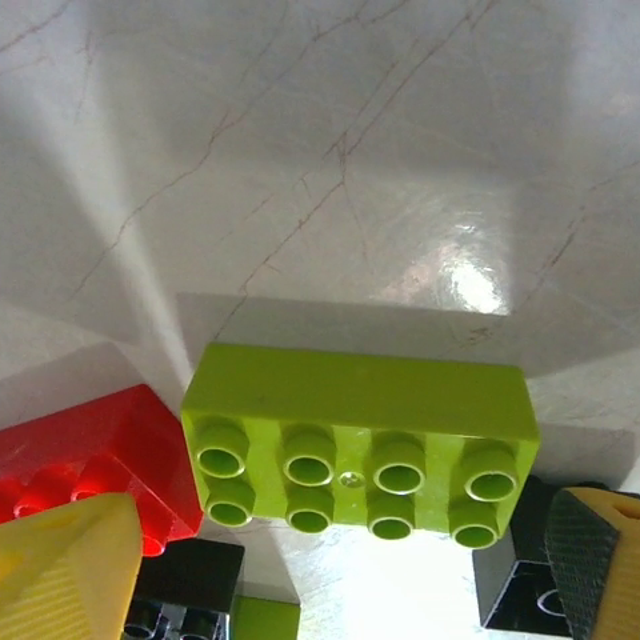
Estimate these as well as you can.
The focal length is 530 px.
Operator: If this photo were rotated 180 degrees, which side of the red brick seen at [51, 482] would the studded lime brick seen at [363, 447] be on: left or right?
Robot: left
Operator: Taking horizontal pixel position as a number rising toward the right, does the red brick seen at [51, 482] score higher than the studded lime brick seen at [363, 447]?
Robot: no
